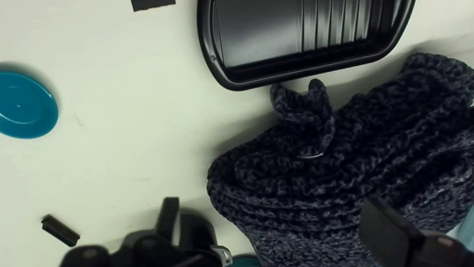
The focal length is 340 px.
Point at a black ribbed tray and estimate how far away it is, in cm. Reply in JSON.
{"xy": [265, 36], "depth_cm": 42.3}
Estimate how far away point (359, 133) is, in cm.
43.0
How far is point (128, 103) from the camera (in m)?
0.458
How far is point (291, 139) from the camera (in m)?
0.454
